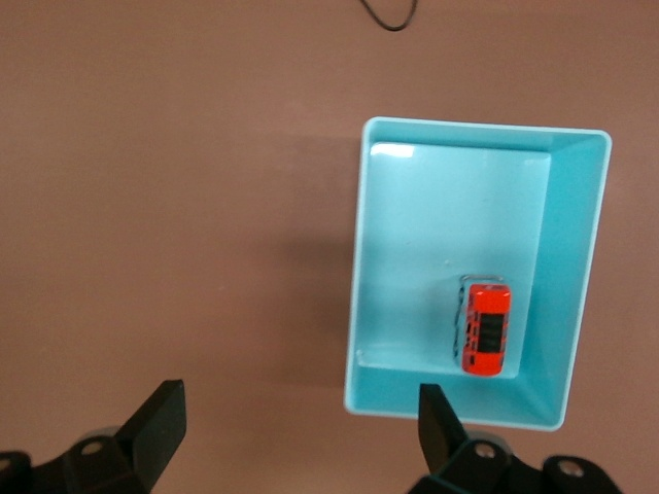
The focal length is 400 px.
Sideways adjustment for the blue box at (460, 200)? Right 0.175m
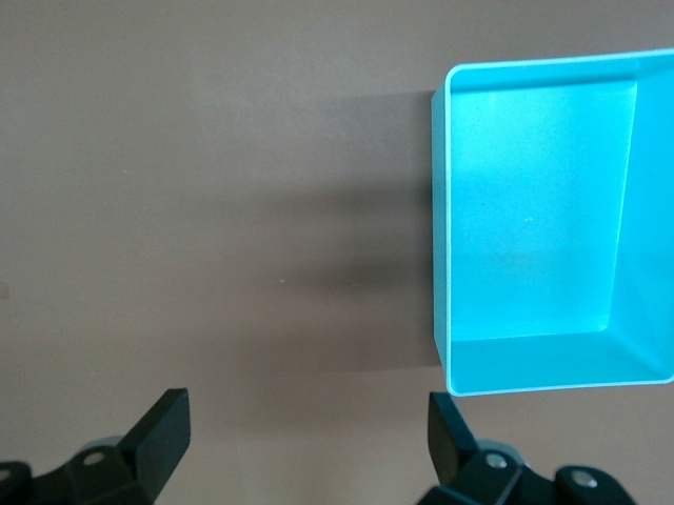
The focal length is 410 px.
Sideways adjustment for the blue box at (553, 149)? Right 0.253m
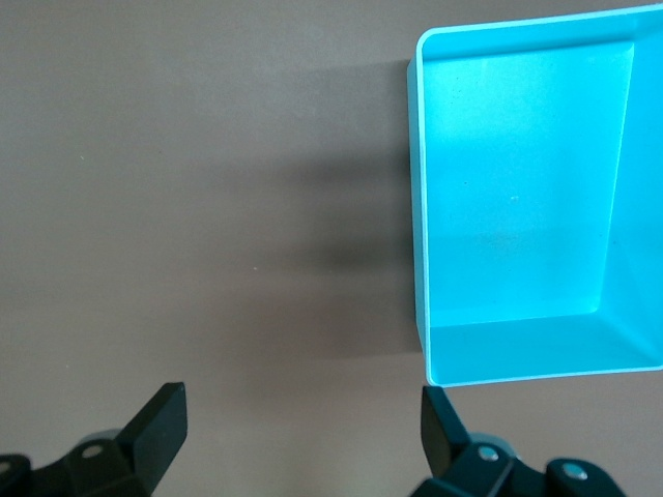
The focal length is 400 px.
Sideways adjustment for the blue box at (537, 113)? Right 0.222m
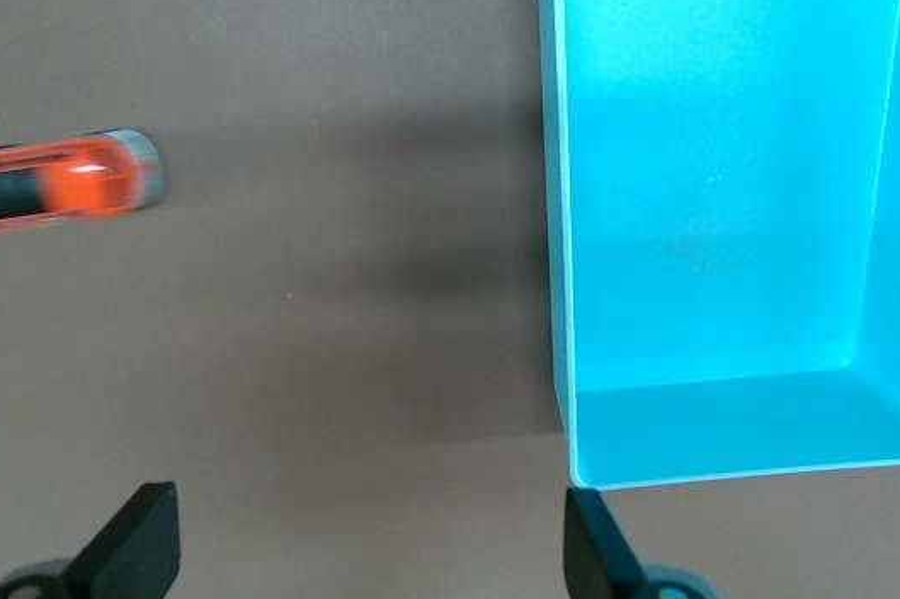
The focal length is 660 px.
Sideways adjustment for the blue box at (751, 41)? Right 0.220m
